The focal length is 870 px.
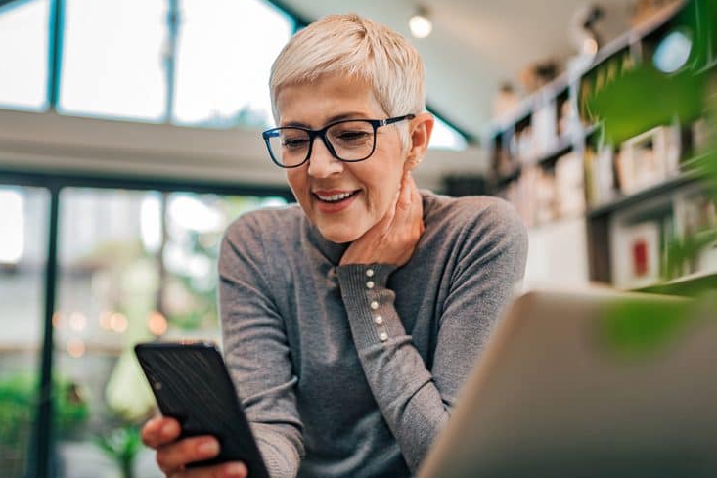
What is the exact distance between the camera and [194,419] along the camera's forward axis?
770 mm

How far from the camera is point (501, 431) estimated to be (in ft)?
1.82

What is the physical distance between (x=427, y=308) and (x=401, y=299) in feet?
0.17

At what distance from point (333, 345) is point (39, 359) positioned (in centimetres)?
414

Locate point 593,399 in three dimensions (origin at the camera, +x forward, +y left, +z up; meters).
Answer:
(0.56, -0.15, -0.10)

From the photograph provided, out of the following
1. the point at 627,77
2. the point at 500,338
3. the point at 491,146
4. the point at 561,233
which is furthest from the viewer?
the point at 491,146

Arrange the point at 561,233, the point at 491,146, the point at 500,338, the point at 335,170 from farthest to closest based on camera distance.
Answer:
the point at 491,146 → the point at 561,233 → the point at 335,170 → the point at 500,338

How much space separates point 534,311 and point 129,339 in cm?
498

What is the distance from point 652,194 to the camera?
4143 millimetres

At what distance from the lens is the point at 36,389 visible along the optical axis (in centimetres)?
492

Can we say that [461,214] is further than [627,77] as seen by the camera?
Yes

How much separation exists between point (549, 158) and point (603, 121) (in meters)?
4.90

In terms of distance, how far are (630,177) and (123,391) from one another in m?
3.07

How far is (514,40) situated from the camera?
504cm

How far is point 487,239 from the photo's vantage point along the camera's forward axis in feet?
4.06

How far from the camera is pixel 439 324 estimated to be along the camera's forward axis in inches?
49.9

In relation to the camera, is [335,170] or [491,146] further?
[491,146]

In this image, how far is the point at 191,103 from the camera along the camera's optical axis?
5.50m

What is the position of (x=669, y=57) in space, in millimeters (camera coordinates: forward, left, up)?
(256, -90, 53)

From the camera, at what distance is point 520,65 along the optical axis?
528 cm

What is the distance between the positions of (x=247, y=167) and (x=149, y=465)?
189 centimetres

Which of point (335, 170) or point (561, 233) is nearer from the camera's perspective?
point (335, 170)

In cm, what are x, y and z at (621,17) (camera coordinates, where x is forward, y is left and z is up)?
(448, -134, 113)
